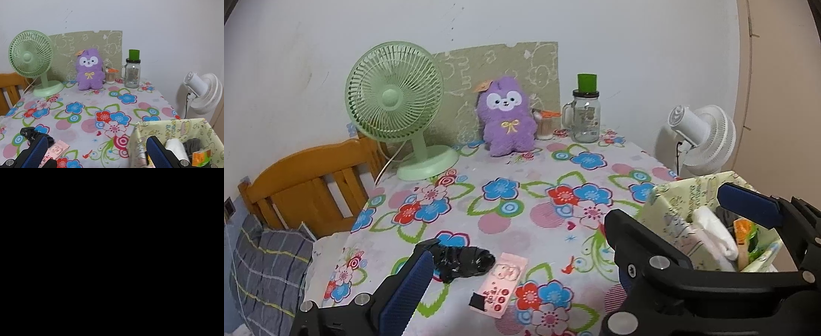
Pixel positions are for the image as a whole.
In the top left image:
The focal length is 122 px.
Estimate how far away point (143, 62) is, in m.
0.657
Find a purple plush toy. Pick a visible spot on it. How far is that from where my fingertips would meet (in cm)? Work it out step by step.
Where the fingertips would meet: pixel (97, 135), depth ≈ 12.9 cm
Purple plush toy: pixel (90, 70), depth ≈ 56.0 cm
Forward = object depth - fingertip depth = 56.0 - 12.9 = 43.1 cm
Right of the fingertips ≈ -3.0 cm
Down from the fingertips ≈ -18.4 cm
Distance = √(forward² + right² + down²) = √(43.1² + (-3.0)² + (-18.4)²) = 47.0 cm
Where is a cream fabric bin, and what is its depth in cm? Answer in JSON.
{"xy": [177, 131], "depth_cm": 22.6}
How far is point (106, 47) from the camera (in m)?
0.617
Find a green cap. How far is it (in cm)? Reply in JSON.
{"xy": [134, 54], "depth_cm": 50.6}
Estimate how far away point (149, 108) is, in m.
0.429
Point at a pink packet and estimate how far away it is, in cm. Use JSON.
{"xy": [57, 150], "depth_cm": 28.2}
